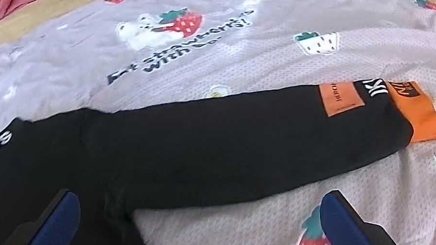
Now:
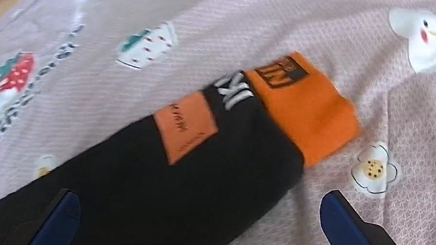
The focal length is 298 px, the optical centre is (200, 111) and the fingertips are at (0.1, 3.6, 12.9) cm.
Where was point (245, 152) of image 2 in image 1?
[379, 121]
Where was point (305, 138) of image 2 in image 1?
[414, 125]
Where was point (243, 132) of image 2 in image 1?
[379, 110]
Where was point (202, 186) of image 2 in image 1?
[349, 132]
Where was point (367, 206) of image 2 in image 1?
out of view
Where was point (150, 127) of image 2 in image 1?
[315, 91]
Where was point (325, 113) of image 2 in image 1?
[426, 116]
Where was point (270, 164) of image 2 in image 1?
[392, 132]
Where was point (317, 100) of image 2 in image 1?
[423, 108]
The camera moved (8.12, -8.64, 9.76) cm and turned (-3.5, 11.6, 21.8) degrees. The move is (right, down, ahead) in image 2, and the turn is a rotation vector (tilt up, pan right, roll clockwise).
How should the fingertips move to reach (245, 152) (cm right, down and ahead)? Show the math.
In image 1: (379, 121)
Lens distortion: too large to triangulate
Estimated depth ≈ 17.7 cm
Right of the camera = (x - centre x) × depth / focal length = (245 - 200) × 17.7 / 298 = 2.7 cm
Down from the camera = (y - centre y) × depth / focal length = (152 - 111) × 17.7 / 298 = 2.4 cm
Offset = (right, down, depth) - fingertips = (2.7, 2.4, 17.7) - (0.1, 3.6, 12.9) = (2.6, -1.2, 4.8) cm
If I closed now, would that point be between the fingertips? no
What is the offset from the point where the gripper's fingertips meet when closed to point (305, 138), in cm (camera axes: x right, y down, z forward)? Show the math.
In image 1: (414, 125)
Lens distortion: too large to triangulate
Estimated depth ≈ 16.7 cm
Right of the camera ≈ 6.2 cm
Down from the camera ≈ 1.6 cm
Offset = (right, down, depth) - fingertips = (6.2, 1.6, 16.7) - (0.1, 3.6, 12.9) = (6.1, -2.0, 3.8) cm
If I closed now, would that point be between the fingertips? no
